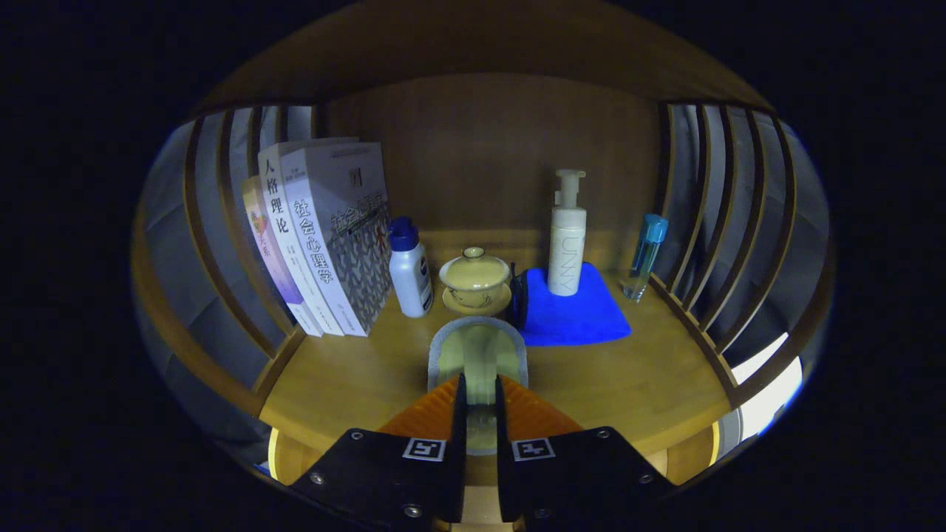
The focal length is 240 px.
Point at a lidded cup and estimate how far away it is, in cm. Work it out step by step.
Position in the image: (474, 279)
Edges: (440, 281), (510, 281)
Size in the image = 510 − 440 = 70 px
Physical size ≈ 7.9 cm
Depth = focal length × physical size ÷ size in the image = 240 × 7.9 ÷ 70 = 27.1 cm
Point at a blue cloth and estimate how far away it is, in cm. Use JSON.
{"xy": [573, 314], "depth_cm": 26.7}
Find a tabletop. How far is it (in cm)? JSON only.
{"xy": [355, 377], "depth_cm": 21.2}
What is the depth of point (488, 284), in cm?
25.9
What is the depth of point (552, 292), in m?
0.308
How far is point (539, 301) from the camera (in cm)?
29.2
